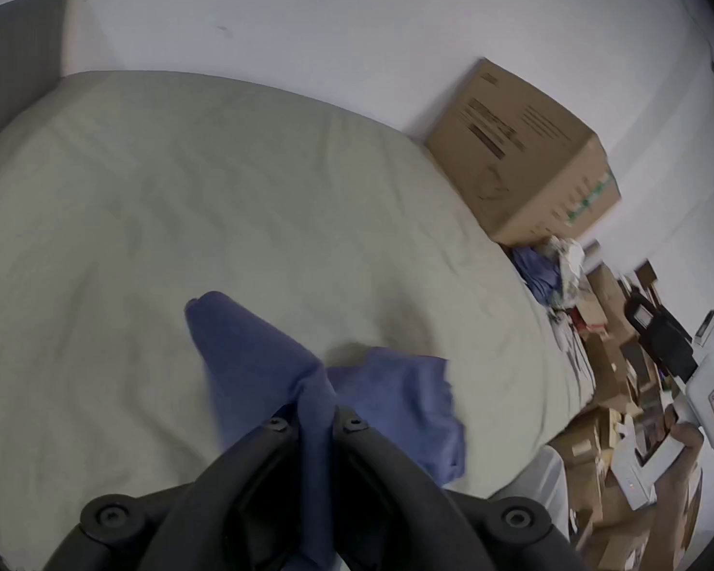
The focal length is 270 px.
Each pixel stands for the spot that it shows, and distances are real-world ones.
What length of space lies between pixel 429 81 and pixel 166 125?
989 mm

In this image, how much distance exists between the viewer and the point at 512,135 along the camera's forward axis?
0.762 meters

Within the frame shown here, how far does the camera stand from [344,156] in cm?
64.0

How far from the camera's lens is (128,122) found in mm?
362

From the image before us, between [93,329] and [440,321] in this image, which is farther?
[440,321]

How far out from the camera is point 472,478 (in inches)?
12.89

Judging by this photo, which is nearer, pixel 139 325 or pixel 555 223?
pixel 139 325

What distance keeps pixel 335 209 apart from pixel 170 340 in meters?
0.357

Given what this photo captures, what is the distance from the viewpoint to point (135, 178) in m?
0.309

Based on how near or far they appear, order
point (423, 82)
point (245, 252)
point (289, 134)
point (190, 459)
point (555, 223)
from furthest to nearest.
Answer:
1. point (423, 82)
2. point (555, 223)
3. point (289, 134)
4. point (245, 252)
5. point (190, 459)

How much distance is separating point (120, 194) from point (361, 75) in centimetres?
93.2

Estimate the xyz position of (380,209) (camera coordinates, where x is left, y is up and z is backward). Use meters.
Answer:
(-0.052, 0.161, -0.568)

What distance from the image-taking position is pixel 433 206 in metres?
0.722

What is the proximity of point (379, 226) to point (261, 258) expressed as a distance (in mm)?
259

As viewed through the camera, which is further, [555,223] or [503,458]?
[555,223]

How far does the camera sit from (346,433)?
83 millimetres

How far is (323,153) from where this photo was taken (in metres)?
0.596

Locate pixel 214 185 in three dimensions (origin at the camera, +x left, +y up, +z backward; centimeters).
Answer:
(22.4, 16.3, -37.9)

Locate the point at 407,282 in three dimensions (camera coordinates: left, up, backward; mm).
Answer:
(-89, 6, -476)

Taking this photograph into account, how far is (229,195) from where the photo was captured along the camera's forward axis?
0.382 meters

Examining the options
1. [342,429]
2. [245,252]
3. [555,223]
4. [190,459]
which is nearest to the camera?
[342,429]

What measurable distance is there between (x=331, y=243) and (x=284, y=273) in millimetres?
109
